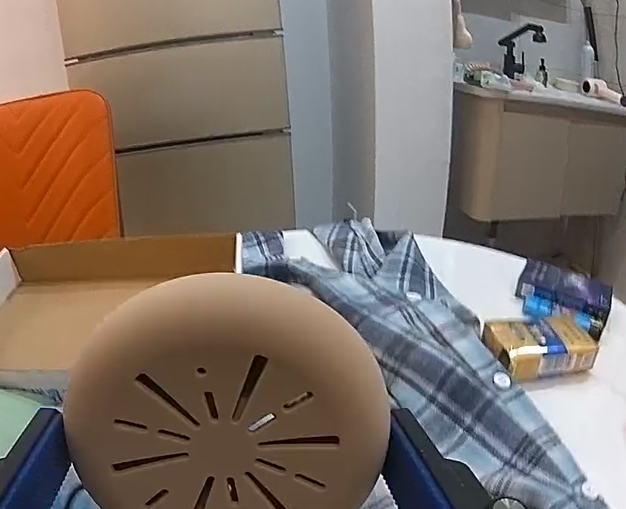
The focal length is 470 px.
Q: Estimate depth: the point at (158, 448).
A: Depth: 94 millimetres.
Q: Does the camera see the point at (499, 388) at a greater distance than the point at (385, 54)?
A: No.
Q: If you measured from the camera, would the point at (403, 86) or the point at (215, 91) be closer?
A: The point at (215, 91) is nearer.
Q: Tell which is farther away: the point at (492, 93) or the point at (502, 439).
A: The point at (492, 93) is more distant.
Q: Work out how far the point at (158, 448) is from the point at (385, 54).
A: ~1219 millimetres
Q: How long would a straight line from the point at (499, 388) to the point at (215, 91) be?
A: approx 946 millimetres
